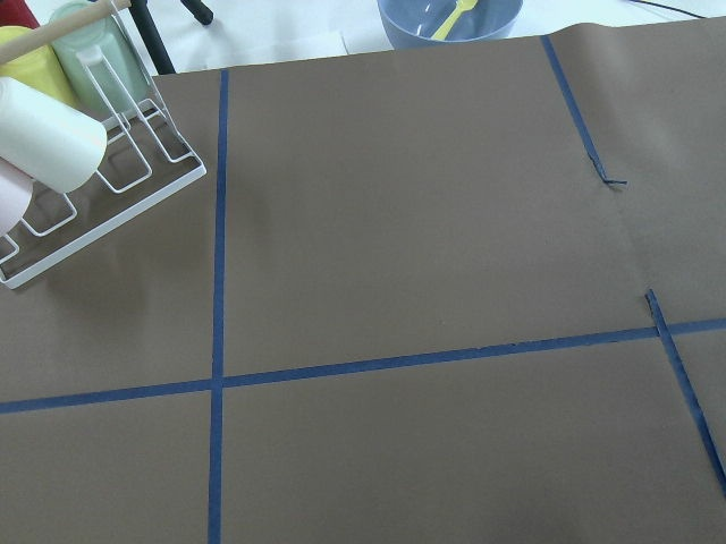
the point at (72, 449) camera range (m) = 0.445
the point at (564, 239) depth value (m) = 0.522
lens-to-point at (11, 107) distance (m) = 0.414
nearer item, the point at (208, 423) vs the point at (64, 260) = point at (208, 423)
